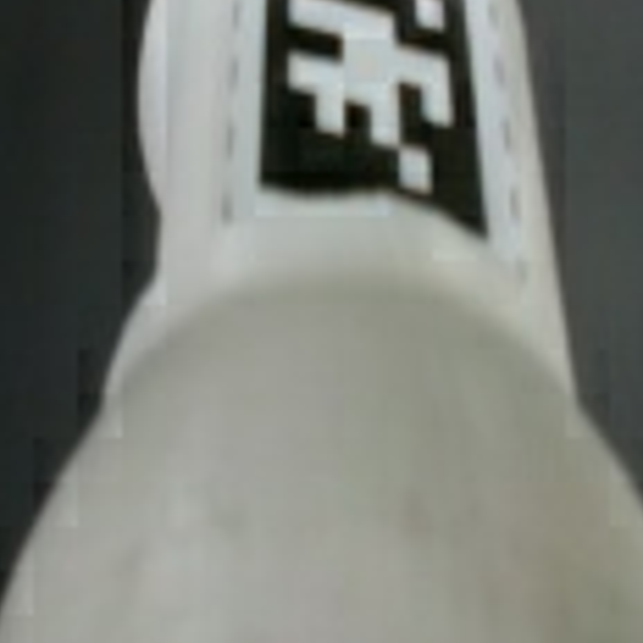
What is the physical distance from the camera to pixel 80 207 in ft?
0.649

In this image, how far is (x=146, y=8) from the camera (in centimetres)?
20.0

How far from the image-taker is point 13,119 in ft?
0.637

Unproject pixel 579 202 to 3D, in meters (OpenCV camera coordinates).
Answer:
(0.065, -0.017, 0.226)

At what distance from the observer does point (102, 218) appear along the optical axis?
0.653 ft

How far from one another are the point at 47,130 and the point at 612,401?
145 millimetres

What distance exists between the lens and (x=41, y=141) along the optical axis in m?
0.196

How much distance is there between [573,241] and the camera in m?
0.226

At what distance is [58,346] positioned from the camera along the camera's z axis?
0.648ft

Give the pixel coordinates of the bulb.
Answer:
(329, 318)

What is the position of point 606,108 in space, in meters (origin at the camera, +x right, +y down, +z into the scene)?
(0.073, -0.031, 0.227)

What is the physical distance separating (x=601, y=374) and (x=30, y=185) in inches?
5.62

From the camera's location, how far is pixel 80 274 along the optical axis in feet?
0.650
